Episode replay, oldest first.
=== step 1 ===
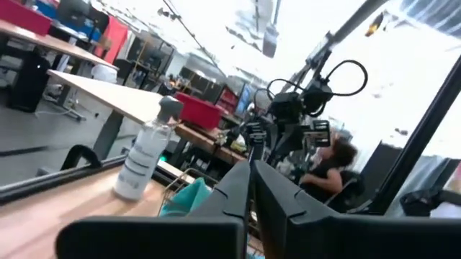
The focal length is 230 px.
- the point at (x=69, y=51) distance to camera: 2.63 m
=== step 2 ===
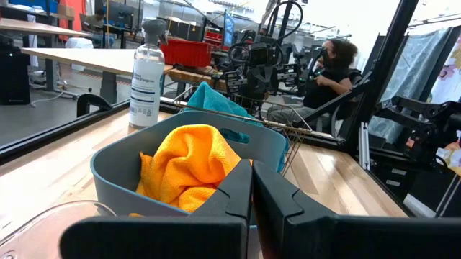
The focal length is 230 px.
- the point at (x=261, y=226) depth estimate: 0.09 m
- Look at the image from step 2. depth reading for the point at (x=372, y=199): 0.50 m
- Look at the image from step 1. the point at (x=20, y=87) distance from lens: 2.67 m
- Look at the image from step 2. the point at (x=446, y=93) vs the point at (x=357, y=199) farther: the point at (x=446, y=93)
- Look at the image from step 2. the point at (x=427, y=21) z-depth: 2.97 m
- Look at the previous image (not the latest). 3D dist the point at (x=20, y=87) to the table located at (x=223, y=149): 2.64 m
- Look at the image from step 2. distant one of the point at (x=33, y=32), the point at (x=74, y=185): the point at (x=33, y=32)
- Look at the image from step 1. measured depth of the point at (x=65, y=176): 0.51 m
